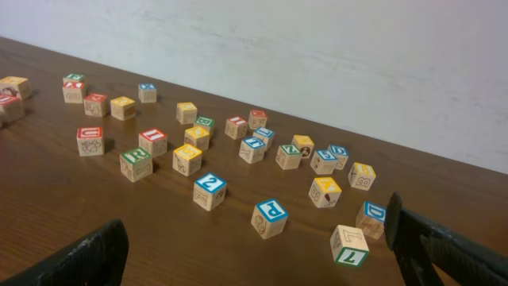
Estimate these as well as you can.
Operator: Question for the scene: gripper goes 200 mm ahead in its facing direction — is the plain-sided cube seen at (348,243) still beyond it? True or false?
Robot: False
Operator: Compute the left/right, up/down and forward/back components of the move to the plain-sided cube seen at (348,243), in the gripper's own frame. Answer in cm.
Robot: 10.4 right; 14.6 down; 13.7 forward
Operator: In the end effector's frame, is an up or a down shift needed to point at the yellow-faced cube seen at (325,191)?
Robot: down
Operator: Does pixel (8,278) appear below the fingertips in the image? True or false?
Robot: True
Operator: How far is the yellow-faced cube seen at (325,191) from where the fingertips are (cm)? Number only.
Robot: 27.6
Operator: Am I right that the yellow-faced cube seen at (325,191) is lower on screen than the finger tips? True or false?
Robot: False
